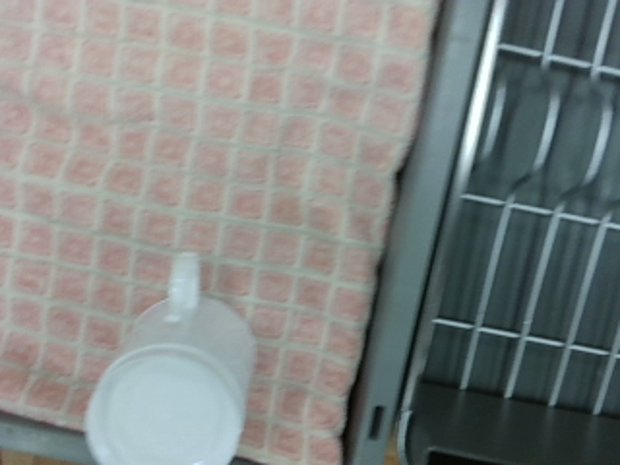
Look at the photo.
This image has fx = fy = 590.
how far apart the cup at pixel <171, 398> and the cloth at pixel <214, 155>
a. 125 millimetres b. 69 millimetres c. 228 millimetres
a. 125 millimetres
Need depth of the cup at pixel <171, 398> from the camera.
a. 84 millimetres b. 148 millimetres c. 48 millimetres d. 262 millimetres
d. 262 millimetres
Is pixel <570, 219> more distant from the camera than 230 millimetres?
a. Yes b. No
a. Yes
